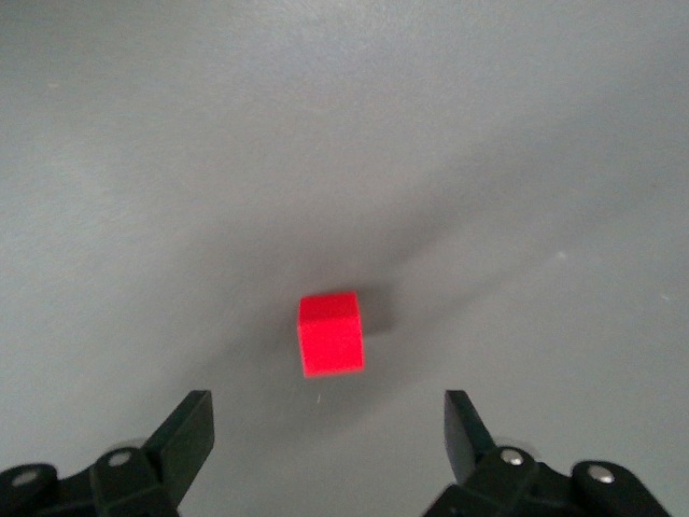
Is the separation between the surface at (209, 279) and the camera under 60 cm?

Yes

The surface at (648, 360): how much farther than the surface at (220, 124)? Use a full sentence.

Behind the surface at (220, 124), at a greater camera distance, sits the surface at (648, 360), by 6.9 cm.

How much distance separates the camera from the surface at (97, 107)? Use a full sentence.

Relative to the camera, the surface at (97, 107) sits at a depth of 21.4 cm.

